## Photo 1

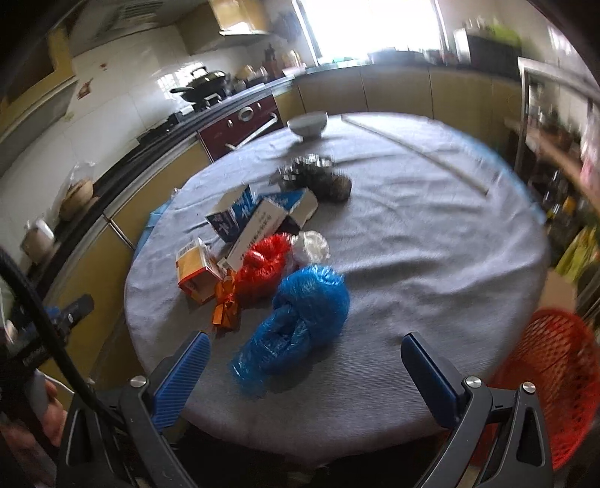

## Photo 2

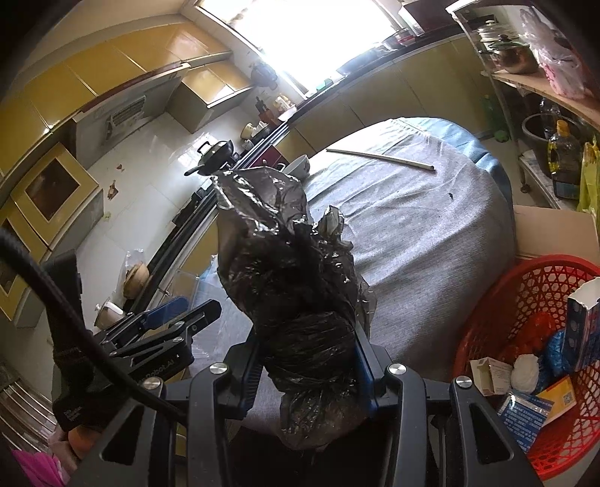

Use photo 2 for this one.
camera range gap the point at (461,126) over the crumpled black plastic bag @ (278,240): 913 mm
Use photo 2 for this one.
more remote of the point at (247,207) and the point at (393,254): the point at (393,254)
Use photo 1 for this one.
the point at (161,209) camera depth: 550 mm
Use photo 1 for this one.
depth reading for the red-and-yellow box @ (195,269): 267 mm
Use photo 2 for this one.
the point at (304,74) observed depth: 1563 mm
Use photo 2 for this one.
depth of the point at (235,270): 92 mm
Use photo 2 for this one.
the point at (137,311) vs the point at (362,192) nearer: the point at (362,192)
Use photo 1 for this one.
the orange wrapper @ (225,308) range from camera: 243 mm
